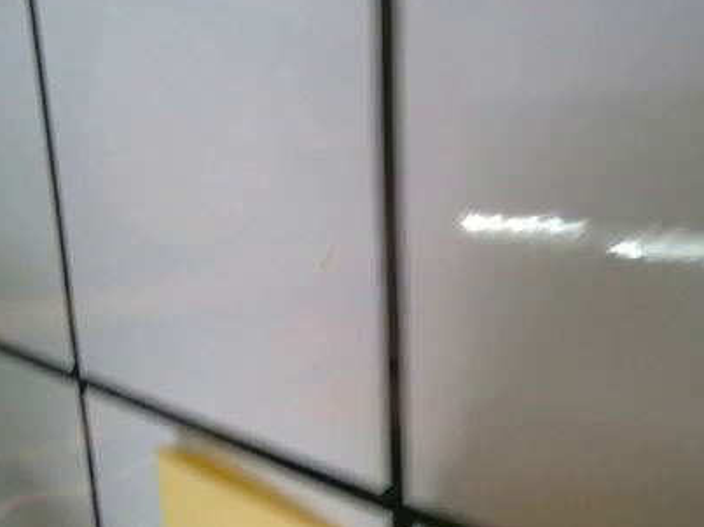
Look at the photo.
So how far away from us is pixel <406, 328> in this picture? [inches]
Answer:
I'd estimate 3.6 inches.
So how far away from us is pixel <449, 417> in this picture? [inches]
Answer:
I'd estimate 3.4 inches.
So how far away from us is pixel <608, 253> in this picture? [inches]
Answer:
I'd estimate 2.8 inches.
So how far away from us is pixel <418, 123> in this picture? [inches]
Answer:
I'd estimate 3.4 inches.
